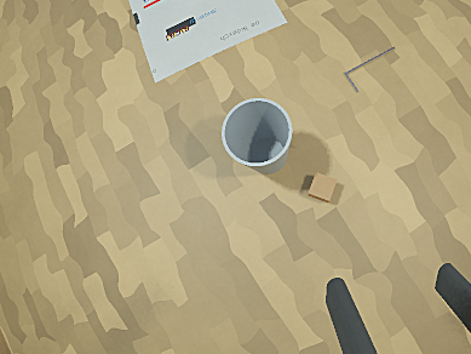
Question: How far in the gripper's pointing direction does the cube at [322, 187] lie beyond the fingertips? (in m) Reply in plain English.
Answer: Along the tool axis, the cube at [322, 187] sits beyond the tool tip by 0.287m.

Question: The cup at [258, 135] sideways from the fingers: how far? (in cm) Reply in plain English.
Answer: The off-center distance of the cup at [258, 135] from the gripper centerline is 3.4cm left.

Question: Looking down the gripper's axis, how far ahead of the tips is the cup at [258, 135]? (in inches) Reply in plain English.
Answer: The axial distance from the jaws to the cup at [258, 135] is 13.1in.

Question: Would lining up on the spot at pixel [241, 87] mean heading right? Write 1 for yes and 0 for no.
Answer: 0

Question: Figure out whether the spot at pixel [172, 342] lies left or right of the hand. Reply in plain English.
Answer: With respect to the fingers, the spot at pixel [172, 342] is located on the left.

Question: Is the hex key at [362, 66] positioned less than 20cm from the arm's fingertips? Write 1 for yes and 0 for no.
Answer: 0

